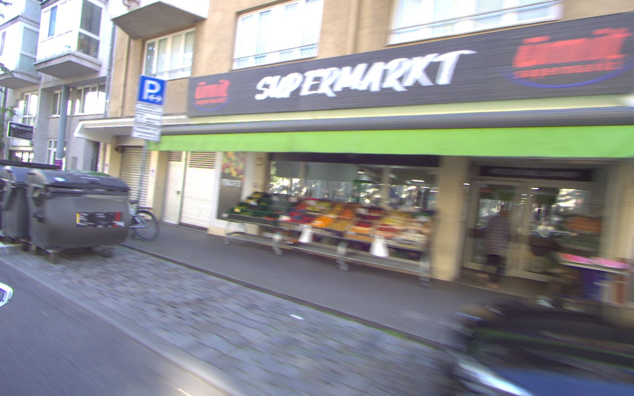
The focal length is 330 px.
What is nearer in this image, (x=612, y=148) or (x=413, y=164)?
(x=612, y=148)

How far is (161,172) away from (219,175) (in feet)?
10.6

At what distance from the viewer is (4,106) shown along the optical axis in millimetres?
19799

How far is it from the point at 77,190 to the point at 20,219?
1332mm

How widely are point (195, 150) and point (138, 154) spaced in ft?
25.0

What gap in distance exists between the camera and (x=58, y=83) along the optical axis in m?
16.2

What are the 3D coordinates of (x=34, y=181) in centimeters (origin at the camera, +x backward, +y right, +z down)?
(-524, -457, -38)

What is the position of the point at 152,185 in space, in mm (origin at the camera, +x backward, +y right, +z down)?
(-11646, -5923, -731)

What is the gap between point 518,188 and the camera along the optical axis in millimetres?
7257

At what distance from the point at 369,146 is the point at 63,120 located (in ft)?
58.3

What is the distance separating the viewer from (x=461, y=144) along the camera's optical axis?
4.18m

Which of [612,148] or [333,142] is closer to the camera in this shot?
[612,148]

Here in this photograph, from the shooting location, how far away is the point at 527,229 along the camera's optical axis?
7.31 m

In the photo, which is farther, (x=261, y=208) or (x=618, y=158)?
(x=261, y=208)

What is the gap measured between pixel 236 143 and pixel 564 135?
5096mm

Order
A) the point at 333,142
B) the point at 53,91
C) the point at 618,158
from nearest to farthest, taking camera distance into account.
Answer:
the point at 618,158
the point at 333,142
the point at 53,91

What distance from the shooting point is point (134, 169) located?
13006 mm

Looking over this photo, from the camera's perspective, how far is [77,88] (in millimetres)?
16106

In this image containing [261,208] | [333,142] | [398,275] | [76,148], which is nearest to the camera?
[333,142]

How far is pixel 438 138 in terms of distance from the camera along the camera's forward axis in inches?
171

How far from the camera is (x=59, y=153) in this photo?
16109 mm

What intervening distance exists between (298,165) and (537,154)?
7189 millimetres

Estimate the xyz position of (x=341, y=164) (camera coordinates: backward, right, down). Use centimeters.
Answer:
(-783, 56, -99)
